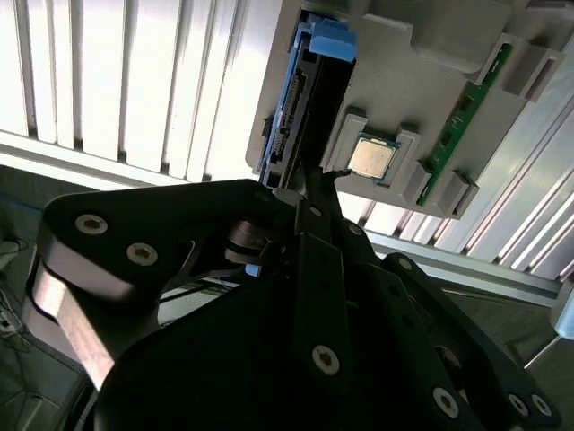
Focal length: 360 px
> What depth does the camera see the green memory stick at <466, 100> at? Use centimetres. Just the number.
27.0
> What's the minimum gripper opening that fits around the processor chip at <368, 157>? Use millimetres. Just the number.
33
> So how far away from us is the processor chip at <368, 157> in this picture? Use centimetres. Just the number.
29.8
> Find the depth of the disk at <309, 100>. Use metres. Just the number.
0.142
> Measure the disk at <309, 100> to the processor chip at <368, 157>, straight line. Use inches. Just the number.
6.6
